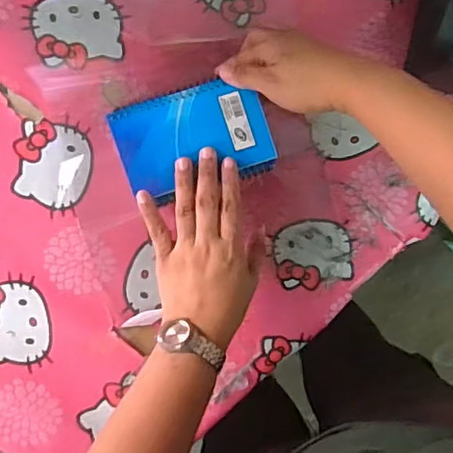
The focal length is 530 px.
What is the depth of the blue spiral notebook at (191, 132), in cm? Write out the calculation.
Opposite edges: (120, 161), (266, 115)
Real size ≈ 13.6 cm
Size in the image = √((266 - 120)² + (161 - 115)²) = 153 px
Distance from the camera = focal length · real size / size in the image = 530 · 13.6 / 153 = 47.1 cm
